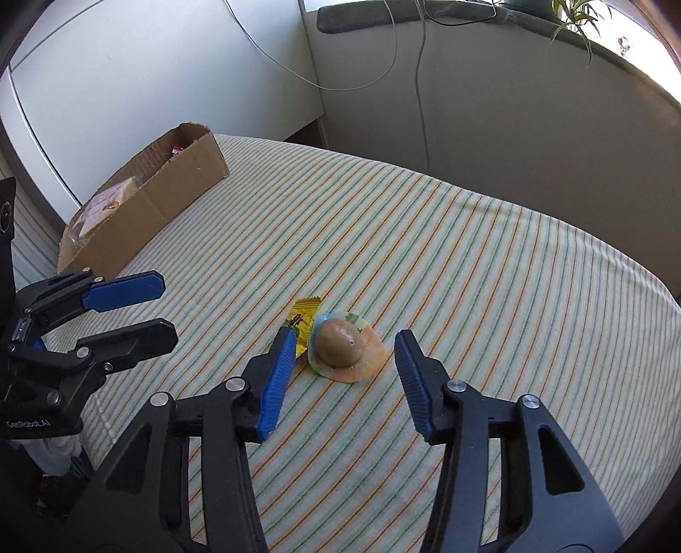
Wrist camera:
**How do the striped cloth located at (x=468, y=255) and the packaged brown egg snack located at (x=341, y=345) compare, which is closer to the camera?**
The packaged brown egg snack.

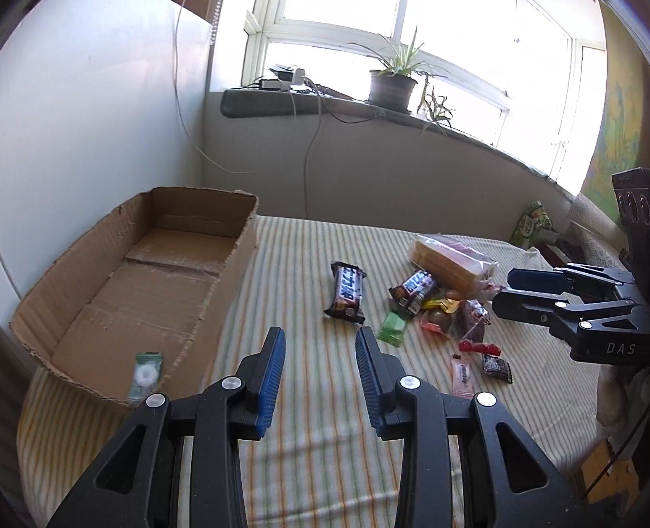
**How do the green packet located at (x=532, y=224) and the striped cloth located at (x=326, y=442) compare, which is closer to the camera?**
The striped cloth.

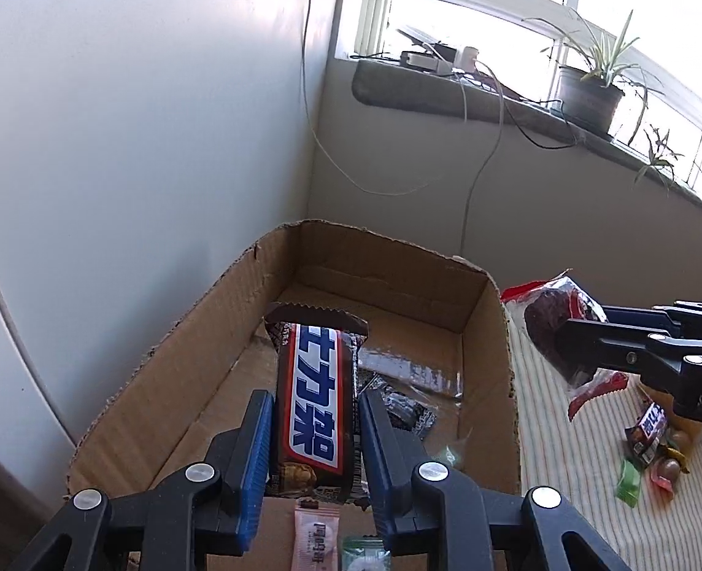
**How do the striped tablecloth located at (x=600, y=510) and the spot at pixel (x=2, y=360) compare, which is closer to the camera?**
The spot at pixel (x=2, y=360).

